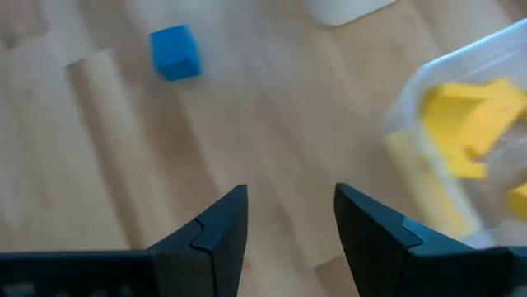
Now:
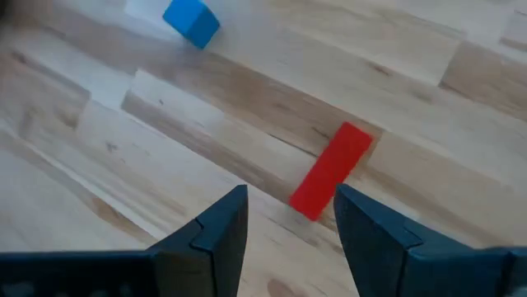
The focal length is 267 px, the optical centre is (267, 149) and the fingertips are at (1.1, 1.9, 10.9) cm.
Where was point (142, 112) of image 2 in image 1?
[81, 90]
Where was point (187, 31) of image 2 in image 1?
[160, 66]
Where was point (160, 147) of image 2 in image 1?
[72, 132]
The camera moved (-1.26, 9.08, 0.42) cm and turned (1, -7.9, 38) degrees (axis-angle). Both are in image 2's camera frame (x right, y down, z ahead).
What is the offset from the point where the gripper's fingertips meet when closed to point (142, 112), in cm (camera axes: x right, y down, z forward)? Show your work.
In image 1: (81, 90)
Lens distortion: small
Corrected for the turn = (81, 90) rotated by (-1, 7.9, -38) degrees = (133, 204)
Parallax in y = 204 - 112 = 92 px
Pixels from centre = 204 - 149 = 55 px
Depth = (focal length * move down - pixels from centre * move ahead) / parallax = (267 * 9.08 - 55 * 0.42) / 92 = (2424.36 - 23.1) / 92 = 2401.26 / 92 = 26.1 cm
Right of the camera = (x - centre x) * depth / focal length = (142 - 267) * 26.1 / 267 = -12.2 cm
Down from the camera = (y - centre y) * depth / focal length = (112 - 149) * 26.1 / 267 = -3.6 cm
Offset = (right, down, depth) - fingertips = (-12.2, -3.6, 26.1) - (1.1, 1.9, 10.9) = (-13.3, -5.5, 15.2) cm
Between the fingers? no
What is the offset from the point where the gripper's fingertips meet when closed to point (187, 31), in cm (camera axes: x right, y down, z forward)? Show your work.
In image 1: (160, 66)
Lens distortion: small
Corrected for the turn = (160, 66) rotated by (-1, 7.9, -38) degrees = (174, 142)
Parallax in y = 142 - 31 = 111 px
Pixels from centre = 142 - 149 = -7 px
Depth = (focal length * move down - pixels from centre * move ahead) / parallax = (267 * 9.08 - (-7) * 0.42) / 111 = (2424.36 - (-2.94)) / 111 = 2427.3 / 111 = 21.9 cm
Right of the camera = (x - centre x) * depth / focal length = (187 - 267) * 21.9 / 267 = -6.6 cm
Down from the camera = (y - centre y) * depth / focal length = (31 - 149) * 21.9 / 267 = -9.7 cm
Offset = (right, down, depth) - fingertips = (-6.6, -9.7, 21.9) - (1.1, 1.9, 10.9) = (-7.7, -11.6, 11.0) cm
Between the fingers? no
